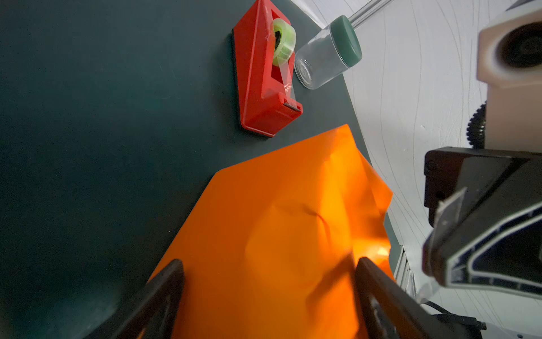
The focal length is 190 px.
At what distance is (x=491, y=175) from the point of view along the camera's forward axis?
11.0 cm

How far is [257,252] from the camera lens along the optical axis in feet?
0.262

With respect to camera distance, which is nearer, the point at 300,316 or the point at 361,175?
the point at 300,316

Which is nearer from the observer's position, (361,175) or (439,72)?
(361,175)

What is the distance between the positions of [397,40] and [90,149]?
29.84 inches

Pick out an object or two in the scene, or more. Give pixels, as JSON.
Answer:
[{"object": "clear tape strip", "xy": [448, 210]}]

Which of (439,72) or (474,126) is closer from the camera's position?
(474,126)

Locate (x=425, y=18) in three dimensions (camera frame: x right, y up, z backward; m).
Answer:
(0.440, 0.379, -0.530)

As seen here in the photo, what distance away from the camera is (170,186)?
166 mm

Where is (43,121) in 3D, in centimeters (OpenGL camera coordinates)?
(-14.6, 2.5, -12.2)

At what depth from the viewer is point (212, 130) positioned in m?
0.213

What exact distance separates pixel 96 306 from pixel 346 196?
16.3 cm

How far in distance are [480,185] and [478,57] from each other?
0.220 feet

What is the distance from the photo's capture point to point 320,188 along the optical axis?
8.7 centimetres

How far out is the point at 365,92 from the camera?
2.099 ft

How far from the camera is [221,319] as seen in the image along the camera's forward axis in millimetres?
72

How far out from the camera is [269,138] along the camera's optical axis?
0.279m

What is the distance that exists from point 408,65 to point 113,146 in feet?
2.394
